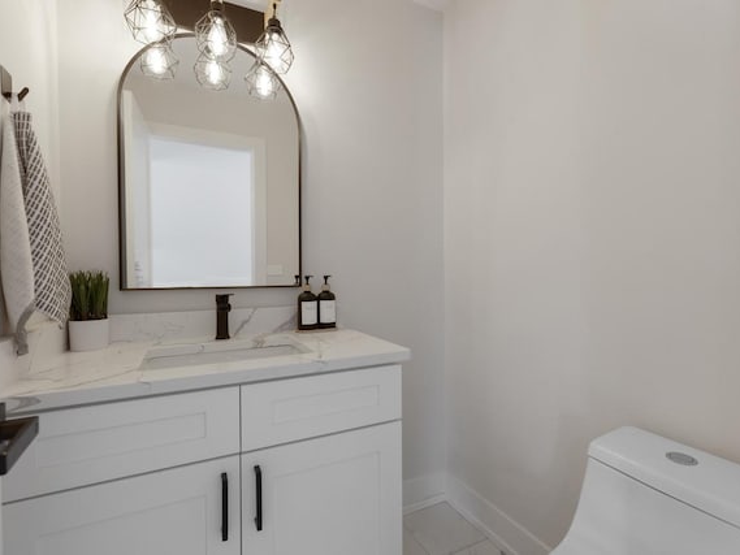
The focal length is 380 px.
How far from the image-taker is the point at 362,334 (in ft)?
4.96

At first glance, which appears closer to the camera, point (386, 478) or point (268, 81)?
point (386, 478)

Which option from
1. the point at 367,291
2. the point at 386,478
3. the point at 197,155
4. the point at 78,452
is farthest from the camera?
the point at 367,291

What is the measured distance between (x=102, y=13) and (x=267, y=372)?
4.35 ft

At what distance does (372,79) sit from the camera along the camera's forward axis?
1.76 metres

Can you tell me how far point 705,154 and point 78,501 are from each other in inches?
66.7

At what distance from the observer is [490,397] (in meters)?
1.66

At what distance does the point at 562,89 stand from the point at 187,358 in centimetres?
159

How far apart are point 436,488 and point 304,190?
155cm

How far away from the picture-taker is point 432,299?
75.4 inches

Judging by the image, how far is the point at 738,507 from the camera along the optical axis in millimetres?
756

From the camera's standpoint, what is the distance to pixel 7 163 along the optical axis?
0.87 m

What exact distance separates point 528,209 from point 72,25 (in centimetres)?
169

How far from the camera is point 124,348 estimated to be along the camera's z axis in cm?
124

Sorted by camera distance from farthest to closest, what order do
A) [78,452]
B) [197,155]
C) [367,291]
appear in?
1. [367,291]
2. [197,155]
3. [78,452]

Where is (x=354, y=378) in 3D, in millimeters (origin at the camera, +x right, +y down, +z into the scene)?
(-46, 301, 1144)

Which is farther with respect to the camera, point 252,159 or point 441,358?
point 441,358

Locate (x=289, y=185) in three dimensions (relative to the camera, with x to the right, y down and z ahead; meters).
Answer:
(-0.33, -0.38, 1.58)

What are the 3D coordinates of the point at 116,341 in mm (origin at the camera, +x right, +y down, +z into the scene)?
(-861, 216, 1312)

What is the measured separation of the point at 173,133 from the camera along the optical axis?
1388mm

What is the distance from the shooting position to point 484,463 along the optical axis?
1.70 meters

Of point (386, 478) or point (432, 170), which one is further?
point (432, 170)

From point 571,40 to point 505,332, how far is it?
107cm
